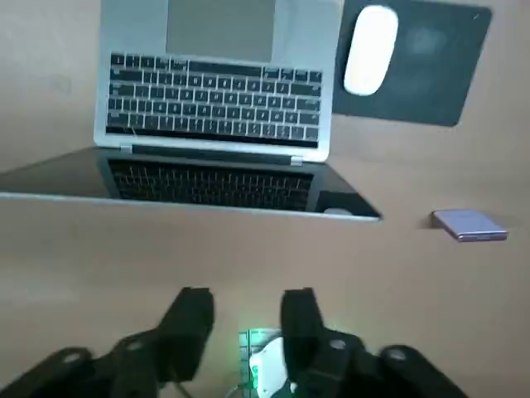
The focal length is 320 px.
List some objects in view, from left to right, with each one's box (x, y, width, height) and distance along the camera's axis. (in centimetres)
silver laptop: [94, 0, 247, 163]; 42.3 cm
white plastic device: [249, 337, 38, 61]; 66.5 cm
black mouse pad: [333, 0, 159, 126]; 46.9 cm
white computer mouse: [344, 5, 54, 91]; 44.2 cm
purple smartphone: [432, 209, 76, 33]; 51.8 cm

